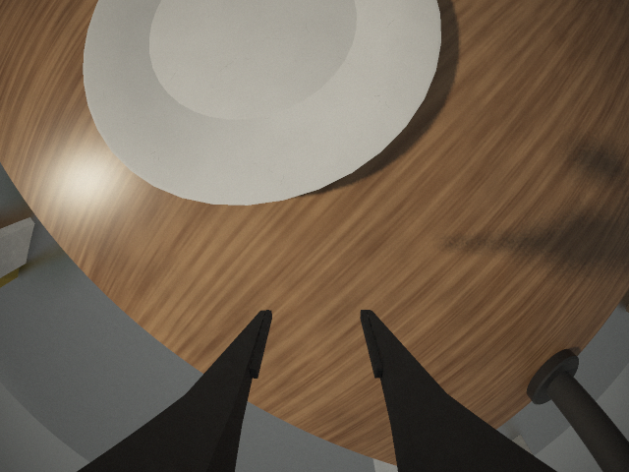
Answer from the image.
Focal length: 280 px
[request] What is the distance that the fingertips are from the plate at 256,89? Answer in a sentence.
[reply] The distance from the fingertips to the plate is 5.6 in.
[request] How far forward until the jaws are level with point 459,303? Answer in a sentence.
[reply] The forward offset of point 459,303 from the gripper's fingertips along the gripper's axis is 3.8 in.
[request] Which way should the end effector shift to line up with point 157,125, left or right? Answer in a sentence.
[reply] The lateral correction needed for point 157,125 is to the left.
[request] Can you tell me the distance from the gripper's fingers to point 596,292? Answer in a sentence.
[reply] The gap from the gripper tips to point 596,292 is around 15.1 in.
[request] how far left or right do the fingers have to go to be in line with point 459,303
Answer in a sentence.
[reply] The side-to-side move that centers the gripper on point 459,303 is 5.0 in right.
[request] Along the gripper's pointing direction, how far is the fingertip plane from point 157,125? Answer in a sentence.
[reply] Ignoring sideways offset, point 157,125 is ahead of the fingertips along the gripper's pointing direction by 3.1 in.
